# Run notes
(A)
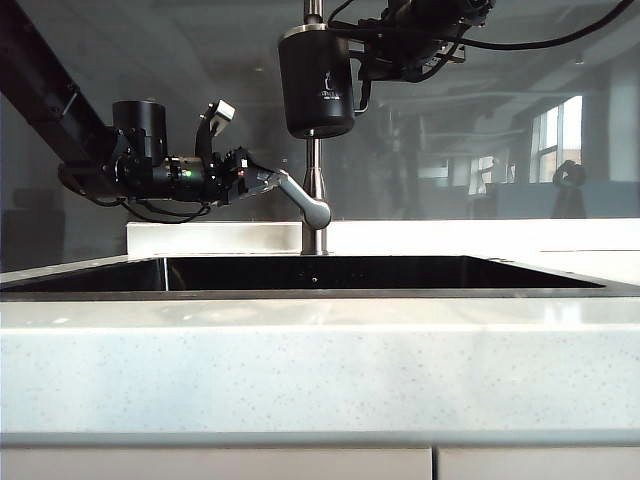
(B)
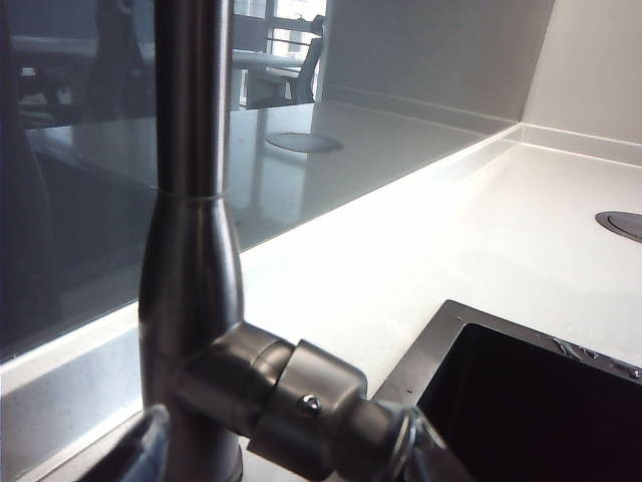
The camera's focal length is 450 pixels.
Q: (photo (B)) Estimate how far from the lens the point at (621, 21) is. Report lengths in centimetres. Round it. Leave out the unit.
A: 99
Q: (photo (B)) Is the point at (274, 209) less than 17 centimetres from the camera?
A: No
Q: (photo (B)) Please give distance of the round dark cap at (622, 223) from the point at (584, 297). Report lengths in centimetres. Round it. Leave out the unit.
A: 31
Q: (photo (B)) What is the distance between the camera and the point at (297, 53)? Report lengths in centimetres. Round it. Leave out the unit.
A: 33
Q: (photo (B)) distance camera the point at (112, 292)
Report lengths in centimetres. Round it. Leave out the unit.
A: 24
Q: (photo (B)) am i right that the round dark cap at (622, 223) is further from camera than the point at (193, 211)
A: Yes
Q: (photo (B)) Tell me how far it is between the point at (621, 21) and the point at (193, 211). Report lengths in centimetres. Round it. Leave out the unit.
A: 117
